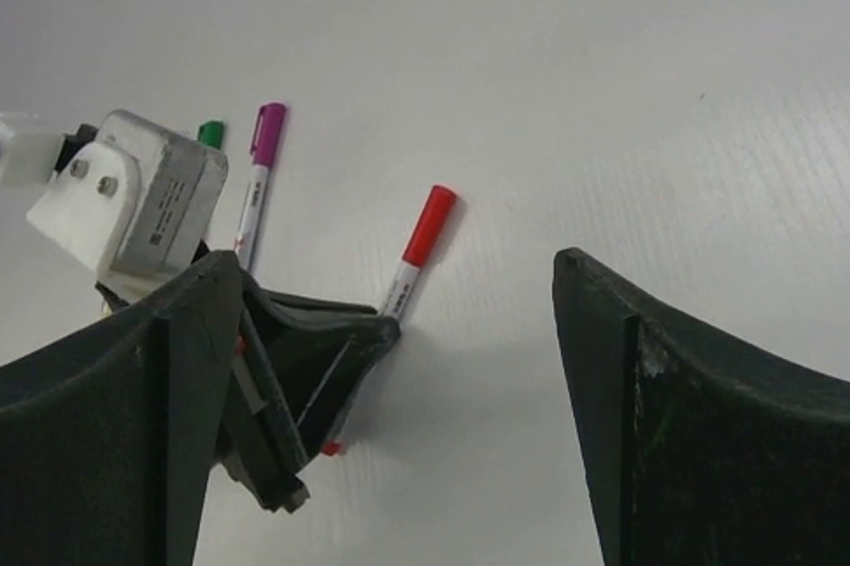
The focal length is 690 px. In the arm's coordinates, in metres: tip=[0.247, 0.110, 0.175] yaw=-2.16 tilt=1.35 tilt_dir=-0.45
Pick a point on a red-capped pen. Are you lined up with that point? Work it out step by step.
Red-capped pen: pixel (423, 233)
Where the gripper would land if lowered straight down: (616, 370)
Error right in the image ≈ -0.082 m
Error up in the image ≈ 0.073 m
Image right, in the arm's axes = (cos(yaw), sin(yaw)) = (cos(-2.16), sin(-2.16)) = (-0.556, -0.831)
Image up, in the arm's axes = (-sin(yaw), cos(yaw)) = (0.831, -0.556)
Move = error right × image right + error up × image up = -0.082 × (-0.556, -0.831) + 0.073 × (0.831, -0.556) = (0.106, 0.028) m
Target = tip + move = (0.247, 0.110) + (0.106, 0.028) = (0.353, 0.138) m
Length of the move = √(0.106² + 0.028²) = 0.110 m
Lined up (within 0.02 m)? 0.110 ≥ 0.02, so no
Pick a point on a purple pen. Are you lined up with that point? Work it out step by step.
Purple pen: pixel (260, 167)
Where the gripper would land if lowered straight down: (616, 370)
Error right in the image ≈ -0.193 m
Error up in the image ≈ 0.137 m
Image right, in the arm's axes = (cos(yaw), sin(yaw)) = (cos(-2.16), sin(-2.16)) = (-0.556, -0.831)
Image up, in the arm's axes = (-sin(yaw), cos(yaw)) = (0.831, -0.556)
Move = error right × image right + error up × image up = -0.193 × (-0.556, -0.831) + 0.137 × (0.831, -0.556) = (0.221, 0.084) m
Target = tip + move = (0.247, 0.110) + (0.221, 0.084) = (0.468, 0.194) m
Length of the move = √(0.221² + 0.084²) = 0.236 m
Lined up (within 0.02 m)? 0.236 ≥ 0.02, so no
